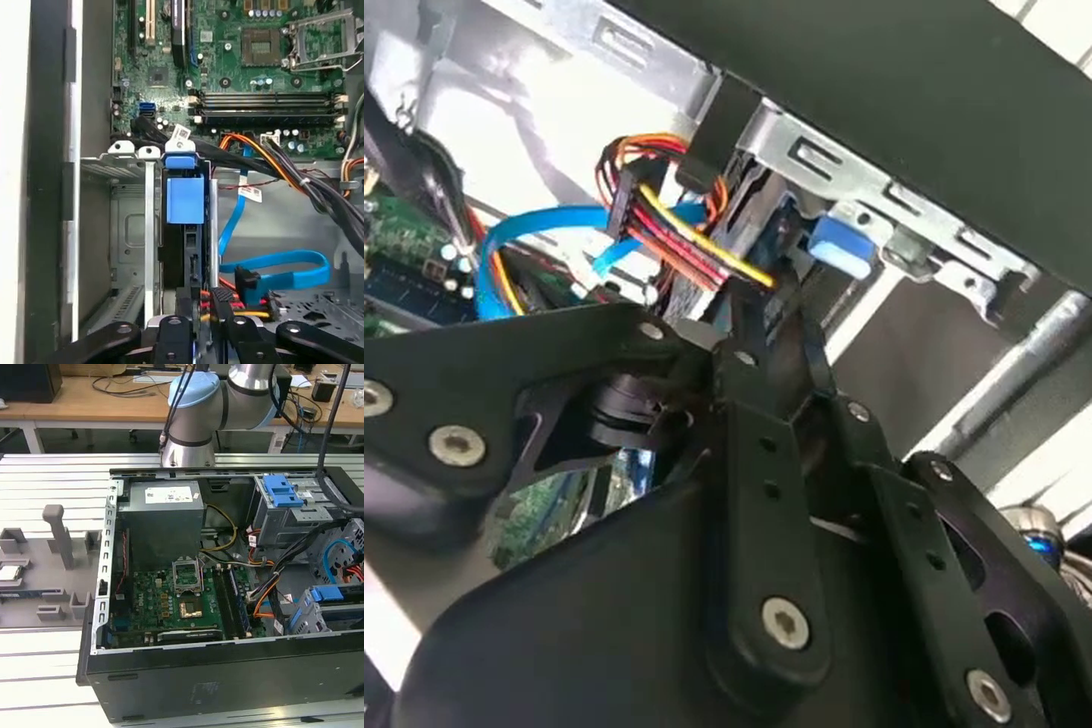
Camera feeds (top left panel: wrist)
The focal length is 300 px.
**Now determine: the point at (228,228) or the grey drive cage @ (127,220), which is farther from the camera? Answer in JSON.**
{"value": "grey drive cage @ (127,220)"}

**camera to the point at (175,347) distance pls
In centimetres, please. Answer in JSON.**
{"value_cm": 9.3}

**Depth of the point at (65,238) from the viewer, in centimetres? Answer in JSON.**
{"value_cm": 16.2}

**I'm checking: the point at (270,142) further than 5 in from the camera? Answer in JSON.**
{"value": true}

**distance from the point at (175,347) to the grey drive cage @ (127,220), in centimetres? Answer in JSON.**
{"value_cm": 24.2}

